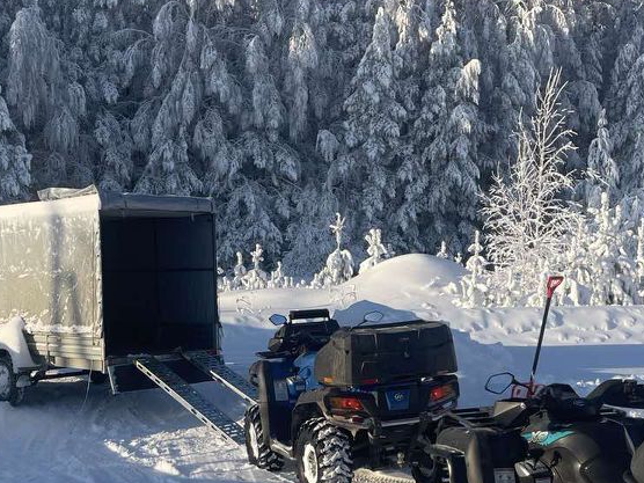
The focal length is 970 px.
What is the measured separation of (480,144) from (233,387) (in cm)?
2886

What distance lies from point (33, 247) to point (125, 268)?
226 cm

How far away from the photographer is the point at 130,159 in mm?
36807

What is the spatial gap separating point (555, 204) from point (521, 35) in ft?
49.3

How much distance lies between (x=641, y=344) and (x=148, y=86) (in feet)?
86.1

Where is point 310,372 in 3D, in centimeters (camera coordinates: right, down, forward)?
(-11, 127, 953)

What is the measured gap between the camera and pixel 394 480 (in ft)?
27.2

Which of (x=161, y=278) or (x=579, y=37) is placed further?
(x=579, y=37)

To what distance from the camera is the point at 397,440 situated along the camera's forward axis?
8060mm

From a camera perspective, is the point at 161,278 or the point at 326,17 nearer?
the point at 161,278

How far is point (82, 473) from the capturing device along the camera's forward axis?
9.31 m

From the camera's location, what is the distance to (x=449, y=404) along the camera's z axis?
843 centimetres

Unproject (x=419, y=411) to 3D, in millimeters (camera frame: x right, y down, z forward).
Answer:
(810, 1418, 8216)

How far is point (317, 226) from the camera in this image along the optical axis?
36697 millimetres

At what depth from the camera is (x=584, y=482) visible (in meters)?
5.38

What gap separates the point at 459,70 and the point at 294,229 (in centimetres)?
886

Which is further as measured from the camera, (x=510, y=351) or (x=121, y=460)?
(x=510, y=351)

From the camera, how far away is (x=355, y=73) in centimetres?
3851

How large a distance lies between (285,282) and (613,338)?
1129 cm

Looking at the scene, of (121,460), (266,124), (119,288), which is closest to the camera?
(121,460)

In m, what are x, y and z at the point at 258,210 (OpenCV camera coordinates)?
(-2.37, -1.17, 36.19)

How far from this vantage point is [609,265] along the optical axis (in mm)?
21508

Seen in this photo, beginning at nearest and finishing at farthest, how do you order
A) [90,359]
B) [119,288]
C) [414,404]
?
[414,404]
[90,359]
[119,288]
